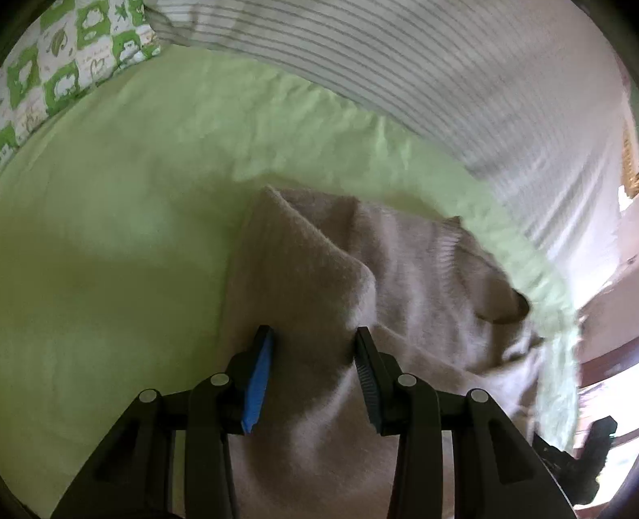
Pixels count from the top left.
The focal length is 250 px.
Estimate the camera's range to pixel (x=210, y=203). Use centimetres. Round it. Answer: 12
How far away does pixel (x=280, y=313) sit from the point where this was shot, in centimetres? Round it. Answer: 11
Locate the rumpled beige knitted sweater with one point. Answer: (x=318, y=280)
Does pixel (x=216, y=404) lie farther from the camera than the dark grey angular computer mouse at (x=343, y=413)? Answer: No dark grey angular computer mouse visible.
